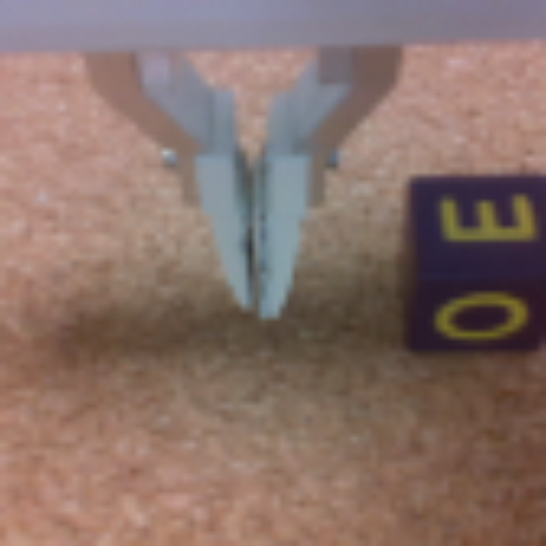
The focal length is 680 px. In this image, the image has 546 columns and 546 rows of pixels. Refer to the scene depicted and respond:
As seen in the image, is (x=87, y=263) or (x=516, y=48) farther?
(x=516, y=48)

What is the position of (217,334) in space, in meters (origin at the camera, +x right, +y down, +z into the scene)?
(-0.018, 0.017, 0.195)

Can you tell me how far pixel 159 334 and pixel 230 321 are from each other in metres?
0.02

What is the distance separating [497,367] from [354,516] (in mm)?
55

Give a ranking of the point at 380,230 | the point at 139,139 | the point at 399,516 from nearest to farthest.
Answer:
the point at 399,516 < the point at 380,230 < the point at 139,139

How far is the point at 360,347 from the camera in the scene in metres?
0.19

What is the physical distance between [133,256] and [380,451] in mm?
98

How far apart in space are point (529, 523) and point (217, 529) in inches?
2.80

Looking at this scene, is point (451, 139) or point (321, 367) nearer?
point (321, 367)

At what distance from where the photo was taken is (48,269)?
8.45 inches

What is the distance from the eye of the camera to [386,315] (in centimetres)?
19.4

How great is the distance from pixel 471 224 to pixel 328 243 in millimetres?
55

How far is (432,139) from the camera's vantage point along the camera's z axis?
238 mm

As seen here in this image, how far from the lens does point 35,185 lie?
0.784ft

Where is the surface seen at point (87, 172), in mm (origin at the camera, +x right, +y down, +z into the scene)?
(-67, -36, 241)

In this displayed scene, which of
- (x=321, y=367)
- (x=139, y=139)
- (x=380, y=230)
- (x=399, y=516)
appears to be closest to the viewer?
(x=399, y=516)

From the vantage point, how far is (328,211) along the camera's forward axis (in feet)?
0.72

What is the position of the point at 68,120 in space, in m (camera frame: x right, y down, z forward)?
(-0.080, -0.058, 0.260)

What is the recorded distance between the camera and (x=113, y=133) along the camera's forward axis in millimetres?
254

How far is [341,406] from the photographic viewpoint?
178mm

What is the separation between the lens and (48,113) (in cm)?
26.3

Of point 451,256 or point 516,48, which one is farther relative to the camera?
point 516,48

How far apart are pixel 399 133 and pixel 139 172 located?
92 mm
